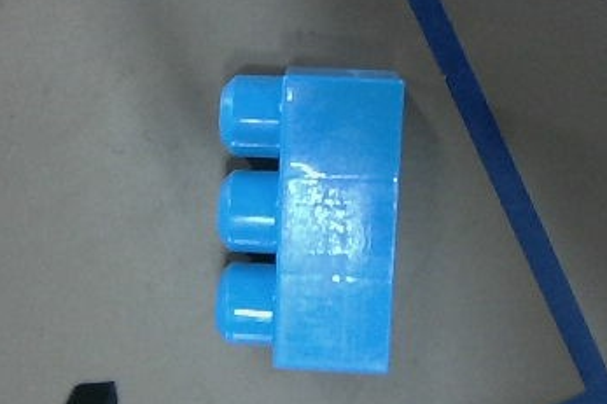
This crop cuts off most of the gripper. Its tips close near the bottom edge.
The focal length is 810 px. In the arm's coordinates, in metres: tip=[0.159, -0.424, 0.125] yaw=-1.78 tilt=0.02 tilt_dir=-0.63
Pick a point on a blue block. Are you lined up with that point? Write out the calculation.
Blue block: at (322, 214)
Spot straight below the gripper: (349, 258)
Error right in the picture ~ -0.007 m
Error up in the picture ~ 0.015 m
Picture right, in the arm's axes = (cos(yaw), sin(yaw)) = (cos(-1.78), sin(-1.78)) = (-0.208, -0.978)
Picture up, in the arm's axes = (-sin(yaw), cos(yaw)) = (0.978, -0.208)
Move = error right * picture right + error up * picture up = -0.007 * (-0.208, -0.978) + 0.015 * (0.978, -0.208) = (0.016, 0.004) m
New position = tip + move = (0.159, -0.424) + (0.016, 0.004) = (0.175, -0.420) m
Length of the move = sqrt(0.016**2 + 0.004**2) = 0.016 m
Lined up (within 0.02 m)? 0.016 < 0.02, so yes
